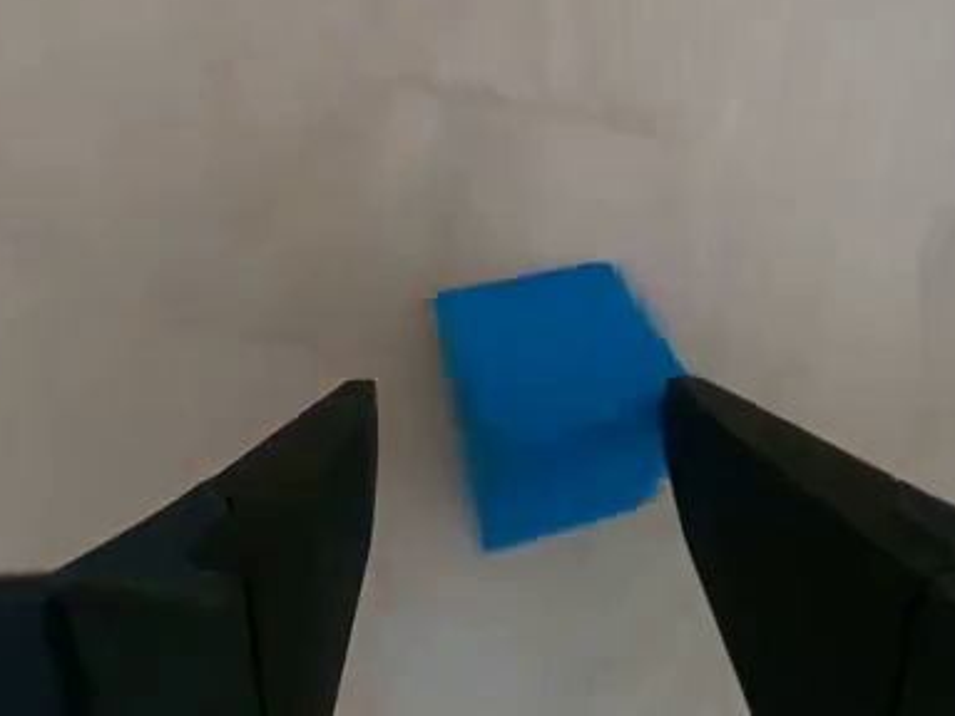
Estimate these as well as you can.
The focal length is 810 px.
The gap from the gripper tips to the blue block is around 1.0 cm.
